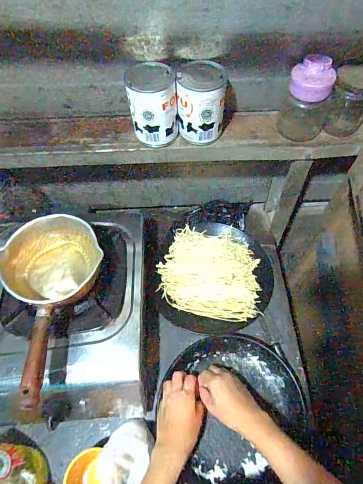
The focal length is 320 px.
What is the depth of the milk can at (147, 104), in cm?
50.0
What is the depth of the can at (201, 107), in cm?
50.3
